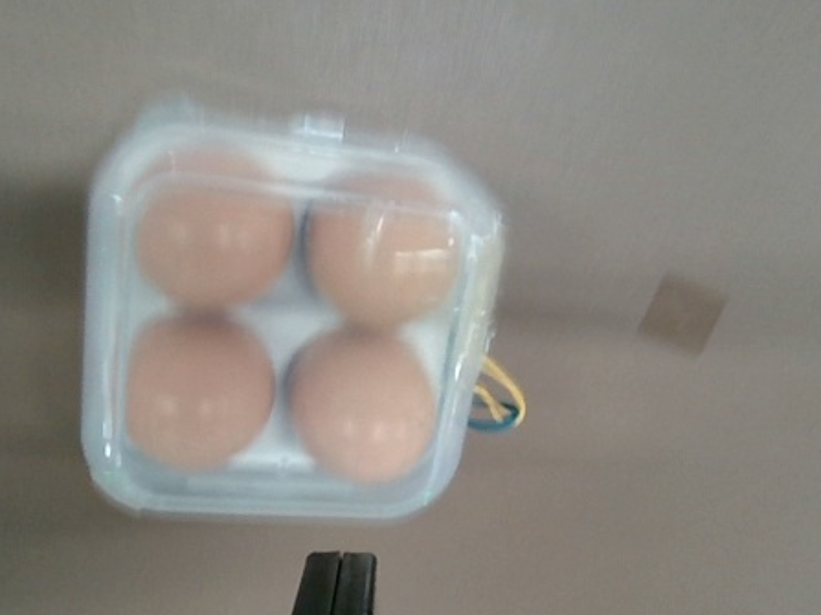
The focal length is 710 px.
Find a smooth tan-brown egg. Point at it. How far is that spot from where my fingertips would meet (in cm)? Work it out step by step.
Where the fingertips would meet: pixel (341, 594), depth ≈ 16.4 cm
Smooth tan-brown egg: pixel (210, 243), depth ≈ 17.9 cm
Ahead = object depth − fingertip depth = 17.9 − 16.4 = 1.5 cm
Right of the fingertips ≈ -3.4 cm
Down from the fingertips ≈ -8.3 cm
Distance = √(ahead² + right² + down²) = √(1.5² + (-3.4)² + (-8.3)²) = 9.1 cm
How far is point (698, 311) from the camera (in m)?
0.264
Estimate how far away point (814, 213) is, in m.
0.262
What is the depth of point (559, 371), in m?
0.260
